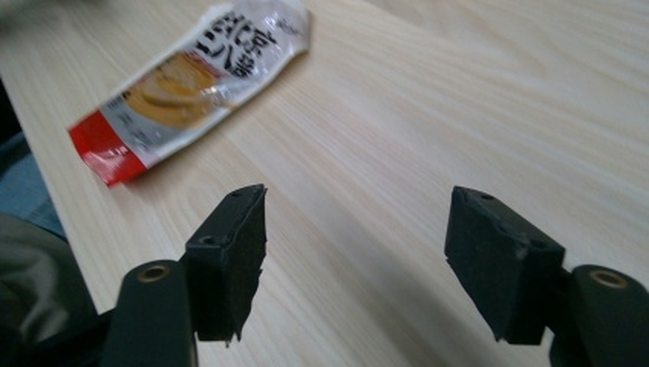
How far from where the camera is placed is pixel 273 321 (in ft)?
0.46

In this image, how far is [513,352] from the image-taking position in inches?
4.31

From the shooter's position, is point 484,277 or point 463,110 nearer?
point 484,277

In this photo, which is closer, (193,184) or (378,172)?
(378,172)

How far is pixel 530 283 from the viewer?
6.6cm

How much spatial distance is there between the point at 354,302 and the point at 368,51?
0.463 feet

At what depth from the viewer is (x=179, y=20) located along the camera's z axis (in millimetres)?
264

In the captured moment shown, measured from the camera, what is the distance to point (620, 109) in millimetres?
143

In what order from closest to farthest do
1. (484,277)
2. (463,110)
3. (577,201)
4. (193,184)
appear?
1. (484,277)
2. (577,201)
3. (463,110)
4. (193,184)

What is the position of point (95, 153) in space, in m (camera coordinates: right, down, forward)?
(-0.124, -0.016, 0.179)

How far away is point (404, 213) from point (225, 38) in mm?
160

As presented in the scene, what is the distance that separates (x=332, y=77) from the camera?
19.5cm

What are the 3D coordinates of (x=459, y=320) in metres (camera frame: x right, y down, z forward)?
(0.051, 0.051, 0.124)

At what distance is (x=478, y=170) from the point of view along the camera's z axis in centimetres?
14.7

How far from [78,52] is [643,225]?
1.270 ft

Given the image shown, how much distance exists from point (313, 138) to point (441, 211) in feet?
0.25

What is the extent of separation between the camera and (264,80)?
0.644 feet

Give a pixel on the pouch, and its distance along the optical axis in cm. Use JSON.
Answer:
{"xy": [192, 84], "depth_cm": 19.5}
